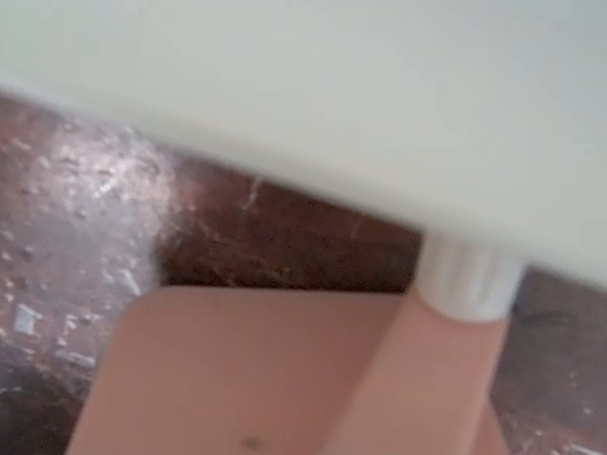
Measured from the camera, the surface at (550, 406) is 10.3cm away.
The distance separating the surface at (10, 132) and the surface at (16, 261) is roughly 2.3cm.
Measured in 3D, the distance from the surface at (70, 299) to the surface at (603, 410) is 10.5cm.
